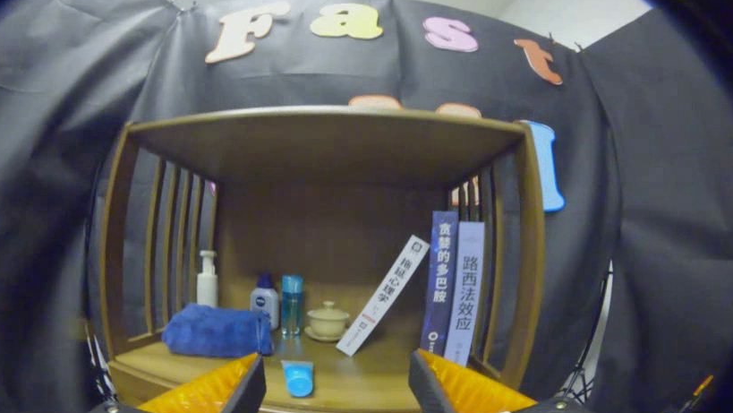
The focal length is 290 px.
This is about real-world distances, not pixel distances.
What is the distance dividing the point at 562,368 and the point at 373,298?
30.66 inches

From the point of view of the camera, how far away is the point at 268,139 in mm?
432

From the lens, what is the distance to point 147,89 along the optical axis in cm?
69.9

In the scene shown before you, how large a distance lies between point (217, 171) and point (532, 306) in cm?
64.2

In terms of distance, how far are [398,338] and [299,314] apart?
0.683ft

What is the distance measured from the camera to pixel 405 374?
33.7cm

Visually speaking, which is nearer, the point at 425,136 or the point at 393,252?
the point at 425,136

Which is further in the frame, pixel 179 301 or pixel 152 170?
pixel 152 170

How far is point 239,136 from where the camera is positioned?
414 mm

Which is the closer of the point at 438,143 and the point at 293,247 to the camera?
the point at 438,143

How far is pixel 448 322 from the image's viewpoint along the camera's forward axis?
374 millimetres

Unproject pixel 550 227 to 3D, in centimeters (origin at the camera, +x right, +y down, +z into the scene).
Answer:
(53.2, 4.8, 72.5)

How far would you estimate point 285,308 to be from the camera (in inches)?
21.38

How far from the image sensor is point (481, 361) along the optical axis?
358mm

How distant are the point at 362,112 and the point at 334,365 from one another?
40.3 cm

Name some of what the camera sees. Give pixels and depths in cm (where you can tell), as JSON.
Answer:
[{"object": "cabinet", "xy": [324, 169], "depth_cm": 59.0}, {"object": "clear blue bottle", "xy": [292, 304]}, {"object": "pump bottle", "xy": [207, 279], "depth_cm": 53.5}, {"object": "small lidded cup", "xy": [328, 321], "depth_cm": 50.3}, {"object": "blue tube", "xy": [298, 377], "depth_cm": 27.9}, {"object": "folded blue towel", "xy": [217, 331], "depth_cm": 37.0}]

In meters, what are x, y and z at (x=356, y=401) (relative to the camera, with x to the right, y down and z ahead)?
(-0.006, 0.247, 0.258)

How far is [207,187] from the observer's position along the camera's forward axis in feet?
2.071
